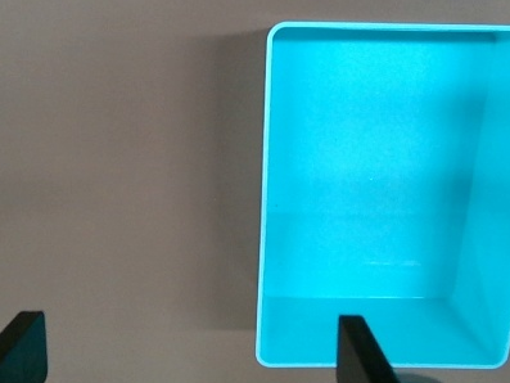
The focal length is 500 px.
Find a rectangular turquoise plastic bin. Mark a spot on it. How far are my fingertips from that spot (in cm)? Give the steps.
Where the fingertips would meet: at (196, 325), depth ≈ 16.4 cm
Rectangular turquoise plastic bin: at (410, 135), depth ≈ 50.4 cm
Ahead = object depth − fingertip depth = 50.4 − 16.4 = 34.0 cm
Right of the fingertips ≈ 19.5 cm
Down from the fingertips ≈ -6.9 cm
Distance = √(ahead² + right² + down²) = √(34.0² + 19.5² + (-6.9)²) = 39.8 cm
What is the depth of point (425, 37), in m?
0.477
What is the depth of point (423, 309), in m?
0.541
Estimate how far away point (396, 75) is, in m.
0.488
